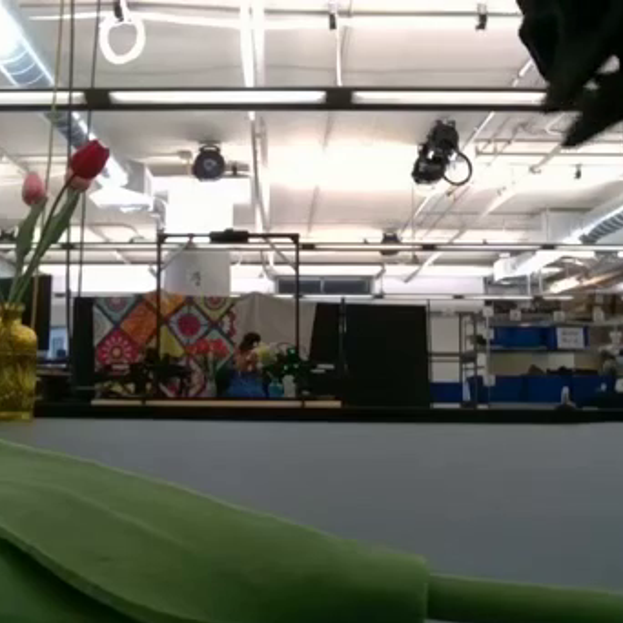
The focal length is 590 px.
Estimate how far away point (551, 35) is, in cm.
37.6
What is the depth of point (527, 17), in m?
0.37
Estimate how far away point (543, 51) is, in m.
0.39
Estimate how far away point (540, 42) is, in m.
0.38
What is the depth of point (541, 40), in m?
0.38
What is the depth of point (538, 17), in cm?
37.1
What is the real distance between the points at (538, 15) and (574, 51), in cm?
8.8
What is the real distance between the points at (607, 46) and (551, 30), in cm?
9.6
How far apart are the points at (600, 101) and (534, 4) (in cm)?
9.4
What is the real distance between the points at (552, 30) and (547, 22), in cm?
0.6
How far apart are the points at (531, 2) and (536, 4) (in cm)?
0.4
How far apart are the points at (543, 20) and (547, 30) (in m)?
0.006
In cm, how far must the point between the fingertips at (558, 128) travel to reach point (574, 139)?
1.1
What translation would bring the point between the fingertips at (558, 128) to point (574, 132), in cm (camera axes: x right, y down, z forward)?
1.2, 0.0, 0.6
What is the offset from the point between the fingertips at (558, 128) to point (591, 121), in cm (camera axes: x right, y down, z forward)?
1.8, -0.4, 0.2
